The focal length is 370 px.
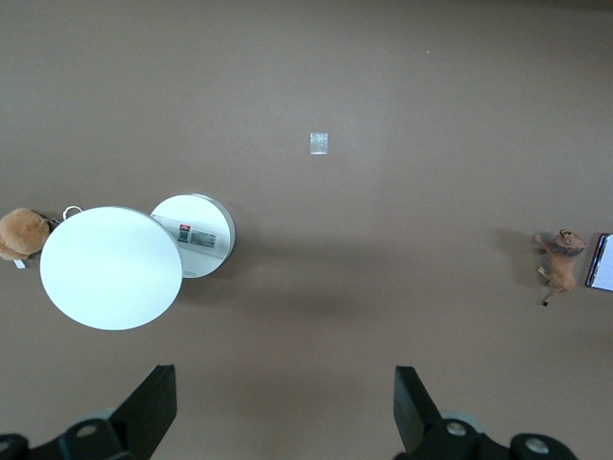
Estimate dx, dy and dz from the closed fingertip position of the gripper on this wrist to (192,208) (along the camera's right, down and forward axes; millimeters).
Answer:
(-148, -97, 341)

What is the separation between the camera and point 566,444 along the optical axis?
614mm

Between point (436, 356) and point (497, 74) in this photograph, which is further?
point (436, 356)

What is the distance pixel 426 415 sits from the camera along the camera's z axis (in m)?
0.115

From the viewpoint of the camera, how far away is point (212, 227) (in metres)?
0.514

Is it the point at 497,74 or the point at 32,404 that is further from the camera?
the point at 32,404

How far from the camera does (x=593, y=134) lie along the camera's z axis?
0.535m

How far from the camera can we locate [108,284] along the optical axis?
1.097 feet

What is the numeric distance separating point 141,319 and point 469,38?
542 mm

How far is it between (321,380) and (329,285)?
15.8 centimetres

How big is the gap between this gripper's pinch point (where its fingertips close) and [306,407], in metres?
0.480

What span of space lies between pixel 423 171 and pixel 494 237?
0.149m

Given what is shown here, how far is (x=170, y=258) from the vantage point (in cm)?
33.9

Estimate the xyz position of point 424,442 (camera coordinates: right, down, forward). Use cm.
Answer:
(3.1, 5.6, 10.0)

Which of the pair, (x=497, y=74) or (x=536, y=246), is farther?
(x=536, y=246)

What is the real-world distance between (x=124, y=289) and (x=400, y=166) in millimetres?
390

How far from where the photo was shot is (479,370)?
58.9 centimetres

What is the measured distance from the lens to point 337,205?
543 millimetres

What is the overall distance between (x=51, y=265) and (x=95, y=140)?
26.8cm

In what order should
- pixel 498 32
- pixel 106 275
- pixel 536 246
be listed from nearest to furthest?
pixel 106 275, pixel 498 32, pixel 536 246

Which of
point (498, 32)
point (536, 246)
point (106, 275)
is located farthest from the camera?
point (536, 246)

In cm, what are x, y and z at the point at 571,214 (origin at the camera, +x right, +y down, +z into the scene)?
(39.4, -3.0, 55.3)

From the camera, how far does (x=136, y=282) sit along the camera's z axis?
1.111ft

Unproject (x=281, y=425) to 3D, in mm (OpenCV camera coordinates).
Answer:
(-46, 309, 597)

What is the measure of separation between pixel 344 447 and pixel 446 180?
1.496 ft

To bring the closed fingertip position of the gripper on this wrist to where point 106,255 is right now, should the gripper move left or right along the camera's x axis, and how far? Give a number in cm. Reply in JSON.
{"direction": "left", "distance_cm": 17.0}

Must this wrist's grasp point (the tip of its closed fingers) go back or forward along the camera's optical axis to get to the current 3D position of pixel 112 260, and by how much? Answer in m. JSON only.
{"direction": "forward", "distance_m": 0.166}
